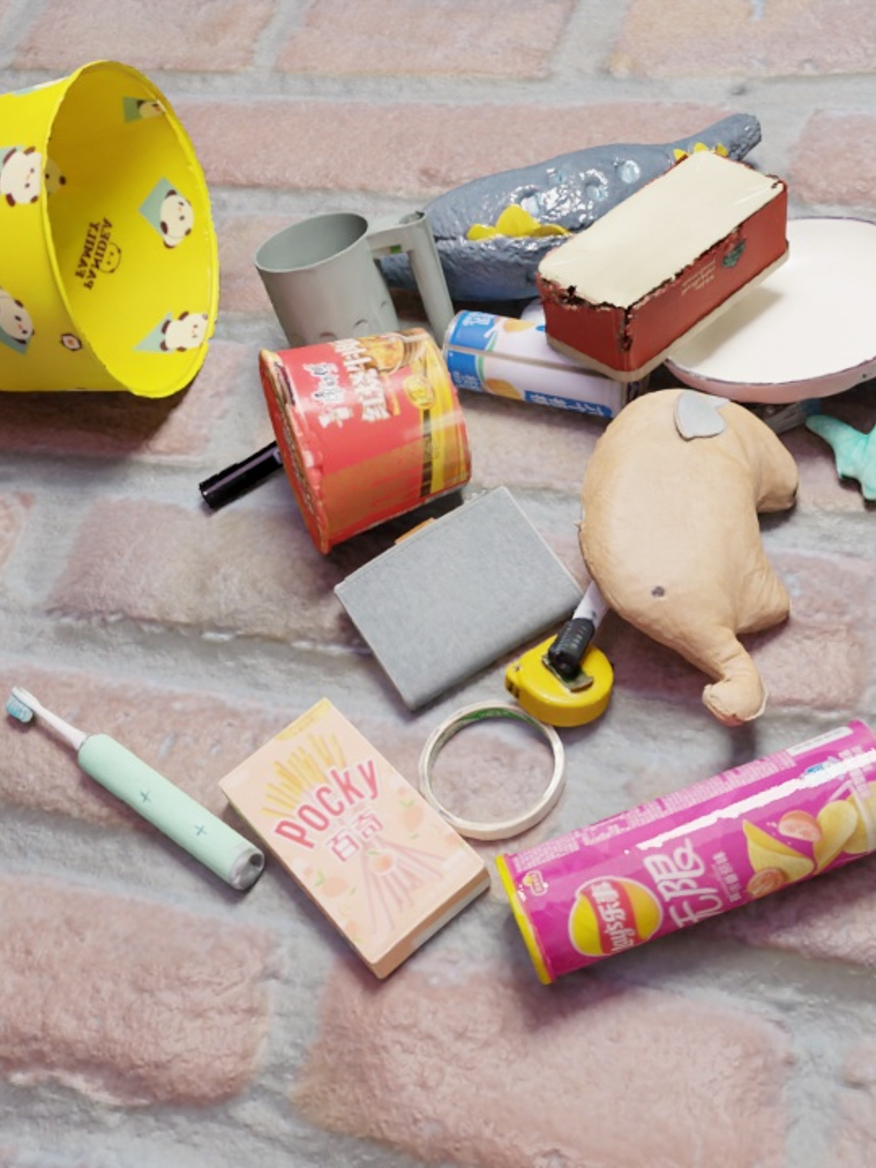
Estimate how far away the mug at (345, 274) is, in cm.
103.2
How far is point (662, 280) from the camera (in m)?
0.93
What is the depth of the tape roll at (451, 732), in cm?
87.2
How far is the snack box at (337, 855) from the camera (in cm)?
86.0
